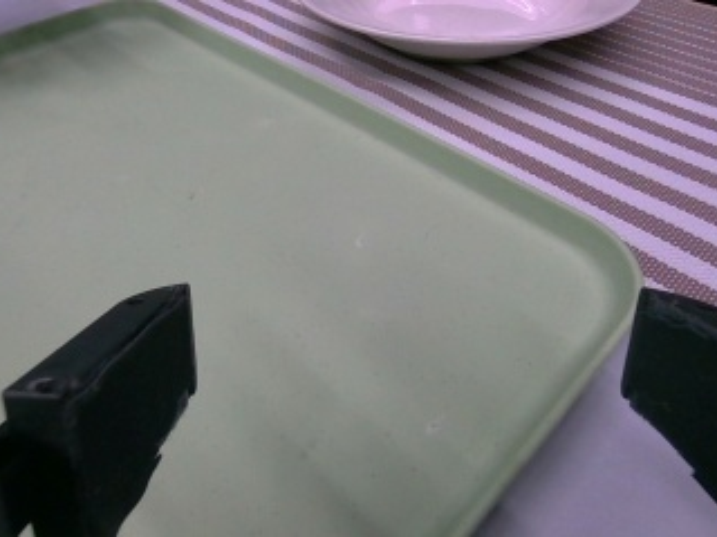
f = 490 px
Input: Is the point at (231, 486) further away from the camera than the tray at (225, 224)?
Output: Nope.
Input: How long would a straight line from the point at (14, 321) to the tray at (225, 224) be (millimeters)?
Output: 82 mm.
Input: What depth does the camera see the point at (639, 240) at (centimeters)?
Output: 18.9 cm.
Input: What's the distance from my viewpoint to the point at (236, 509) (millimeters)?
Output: 128 mm.
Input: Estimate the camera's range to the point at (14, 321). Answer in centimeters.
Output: 17.3 cm.
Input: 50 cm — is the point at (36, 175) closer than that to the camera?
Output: Yep.
